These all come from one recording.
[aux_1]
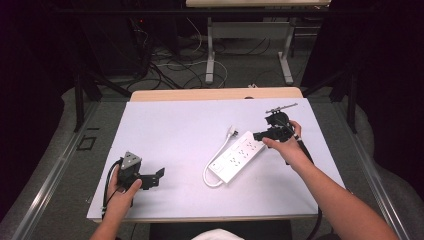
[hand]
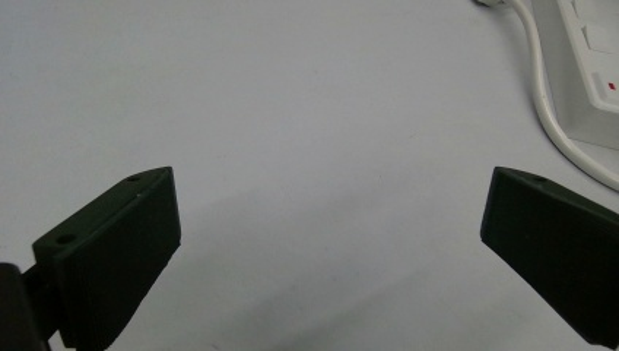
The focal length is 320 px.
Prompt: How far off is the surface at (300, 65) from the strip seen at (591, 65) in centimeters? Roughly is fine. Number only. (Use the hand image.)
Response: 18

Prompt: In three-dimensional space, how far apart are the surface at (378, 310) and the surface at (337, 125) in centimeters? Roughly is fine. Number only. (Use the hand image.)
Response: 10

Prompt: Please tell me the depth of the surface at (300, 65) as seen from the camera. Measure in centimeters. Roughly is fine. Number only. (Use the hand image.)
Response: 21

